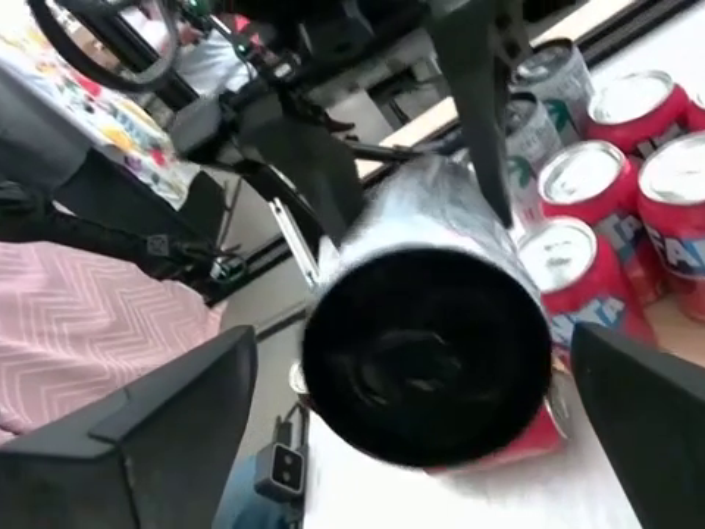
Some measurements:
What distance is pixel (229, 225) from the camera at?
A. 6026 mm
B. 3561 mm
B
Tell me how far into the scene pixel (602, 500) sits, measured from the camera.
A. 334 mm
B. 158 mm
A
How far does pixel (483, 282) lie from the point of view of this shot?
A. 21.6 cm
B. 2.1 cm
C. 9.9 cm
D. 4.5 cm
C
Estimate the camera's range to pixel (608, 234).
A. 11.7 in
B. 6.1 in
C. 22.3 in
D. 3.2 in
A
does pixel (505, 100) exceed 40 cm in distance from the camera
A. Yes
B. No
B
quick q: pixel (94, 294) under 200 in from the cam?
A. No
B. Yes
B
